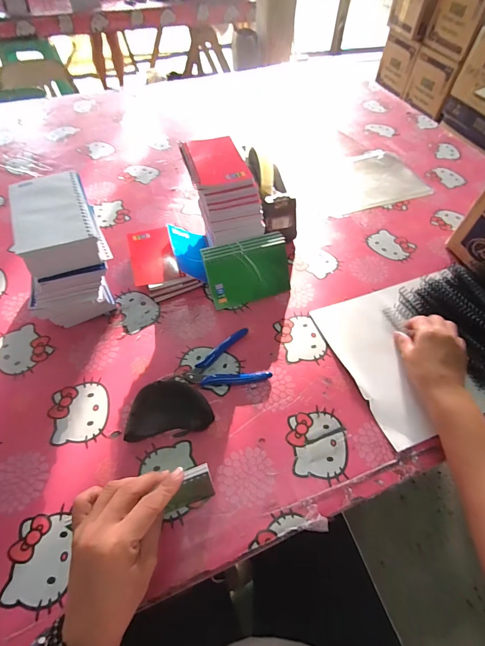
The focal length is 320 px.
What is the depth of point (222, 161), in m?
0.487
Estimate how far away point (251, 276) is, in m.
0.506
